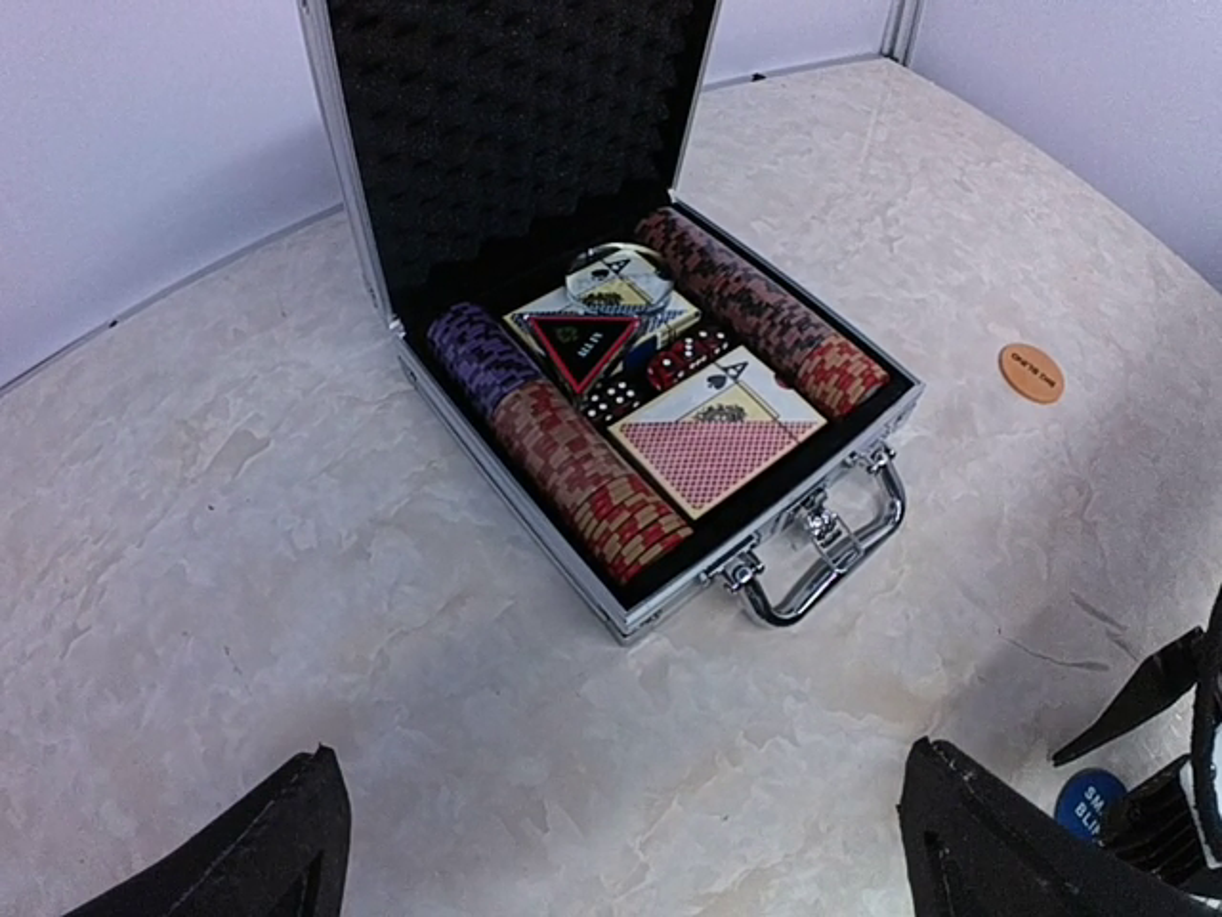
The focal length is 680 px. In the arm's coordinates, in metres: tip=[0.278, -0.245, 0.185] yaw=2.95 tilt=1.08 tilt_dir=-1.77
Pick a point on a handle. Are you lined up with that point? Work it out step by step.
Handle: at (842, 549)
Where the gripper would land if it went straight down: (616, 847)
Gap right in the image ≈ 0.106 m
Gap up in the image ≈ 0.124 m
Image right, in the arm's axes = (cos(yaw), sin(yaw)) = (cos(2.95), sin(2.95)) = (-0.982, 0.190)
Image up, in the arm's axes = (-sin(yaw), cos(yaw)) = (-0.190, -0.982)
Move = gap right × image right + gap up × image up = 0.106 × (-0.982, 0.190) + 0.124 × (-0.190, -0.982) = (-0.128, -0.102) m
New position = tip + move = (0.278, -0.245) + (-0.128, -0.102) = (0.150, -0.347) m
Length of the move = √((-0.128)² + (-0.102)²) = 0.164 m
Lined up (within 0.02 m)? 0.164 ≥ 0.02, so no
